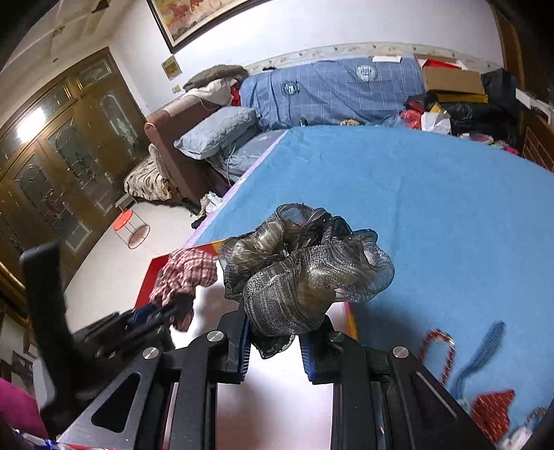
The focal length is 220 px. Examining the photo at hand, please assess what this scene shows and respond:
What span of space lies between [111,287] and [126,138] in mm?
2339

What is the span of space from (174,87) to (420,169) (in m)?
2.898

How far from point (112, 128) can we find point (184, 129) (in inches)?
83.70

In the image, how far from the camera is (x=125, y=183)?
93.23 inches

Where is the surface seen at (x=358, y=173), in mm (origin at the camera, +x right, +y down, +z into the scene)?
(138, -89, 337)

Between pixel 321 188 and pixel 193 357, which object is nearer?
pixel 193 357

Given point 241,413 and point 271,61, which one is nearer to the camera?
point 241,413

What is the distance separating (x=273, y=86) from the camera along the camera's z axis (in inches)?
55.32

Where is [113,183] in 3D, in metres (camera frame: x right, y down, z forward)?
(-2.500, -0.686, 2.555)

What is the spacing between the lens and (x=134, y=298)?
4.558ft

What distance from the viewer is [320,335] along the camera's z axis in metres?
0.079

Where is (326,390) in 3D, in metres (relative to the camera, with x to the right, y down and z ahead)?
(0.043, 0.140, 0.139)

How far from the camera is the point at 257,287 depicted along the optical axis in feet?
0.284

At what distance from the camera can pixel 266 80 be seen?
55.99 inches

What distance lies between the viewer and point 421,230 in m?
0.227

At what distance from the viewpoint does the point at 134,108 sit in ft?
8.196

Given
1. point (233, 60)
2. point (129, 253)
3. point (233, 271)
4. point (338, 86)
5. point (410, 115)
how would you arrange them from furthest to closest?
1. point (129, 253)
2. point (233, 60)
3. point (338, 86)
4. point (410, 115)
5. point (233, 271)

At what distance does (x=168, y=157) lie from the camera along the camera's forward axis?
143.0cm

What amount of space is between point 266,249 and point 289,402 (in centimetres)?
14.1

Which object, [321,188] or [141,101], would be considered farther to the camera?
[141,101]

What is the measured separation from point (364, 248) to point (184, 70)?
2770 millimetres

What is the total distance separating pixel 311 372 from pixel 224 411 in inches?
6.30

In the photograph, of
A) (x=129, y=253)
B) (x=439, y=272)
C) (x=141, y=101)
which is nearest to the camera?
(x=439, y=272)
